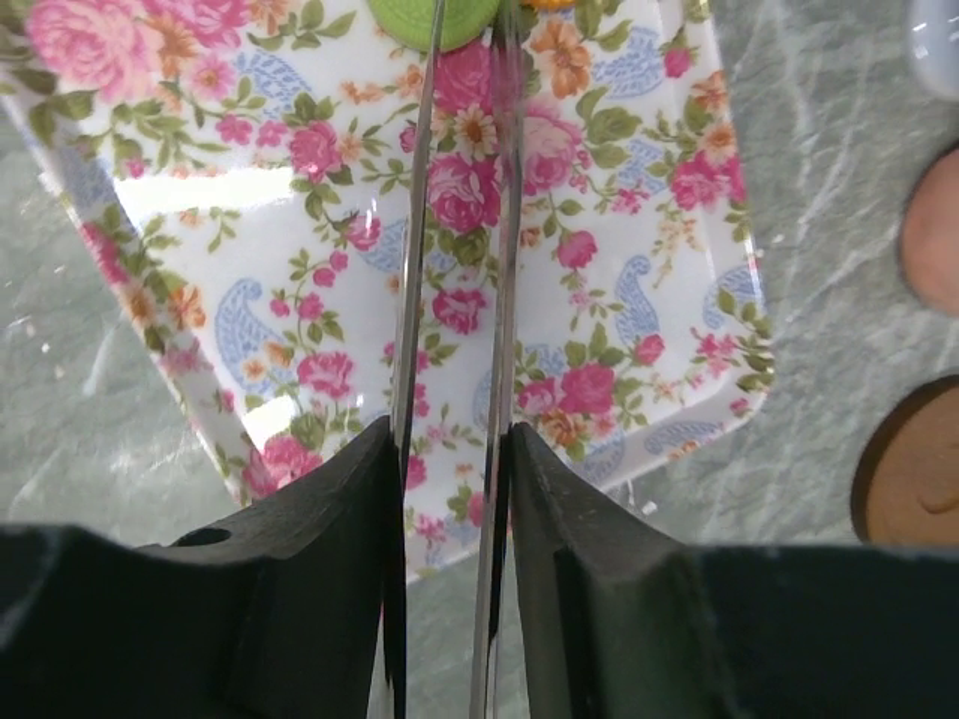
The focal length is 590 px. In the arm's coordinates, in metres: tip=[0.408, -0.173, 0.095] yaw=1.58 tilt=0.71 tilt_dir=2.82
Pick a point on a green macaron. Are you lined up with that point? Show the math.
Green macaron: pixel (405, 21)
Where the gripper would land if lowered straight down: (412, 371)
Gap right in the picture: about -0.002 m
Gap up in the picture: about 0.115 m
Picture right, in the arm's axes = (cos(yaw), sin(yaw)) = (cos(1.58), sin(1.58)) = (-0.009, 1.000)
Picture up, in the arm's axes = (-sin(yaw), cos(yaw)) = (-1.000, -0.009)
Move = gap right * picture right + gap up * picture up = -0.002 * (-0.009, 1.000) + 0.115 * (-1.000, -0.009) = (-0.115, -0.003) m
Goal = tip + move = (0.408, -0.173) + (-0.115, -0.003) = (0.293, -0.176) m
Length of the move = sqrt((-0.115)^2 + (-0.003)^2) = 0.115 m
Lined up (within 0.02 m)? 0.115 >= 0.02, so no
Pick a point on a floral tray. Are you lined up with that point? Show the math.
Floral tray: pixel (225, 141)
Where the gripper would land if lowered straight down: (412, 371)
Gap right in the picture: about -0.058 m
Gap up in the picture: about 0.078 m
Picture right, in the arm's axes = (cos(yaw), sin(yaw)) = (cos(1.58), sin(1.58)) = (-0.009, 1.000)
Picture up, in the arm's axes = (-sin(yaw), cos(yaw)) = (-1.000, -0.009)
Move = gap right * picture right + gap up * picture up = -0.058 * (-0.009, 1.000) + 0.078 * (-1.000, -0.009) = (-0.077, -0.059) m
Goal = tip + move = (0.408, -0.173) + (-0.077, -0.059) = (0.331, -0.232) m
Length of the move = sqrt((-0.077)^2 + (-0.059)^2) = 0.097 m
Lined up (within 0.02 m)? 0.097 >= 0.02, so no
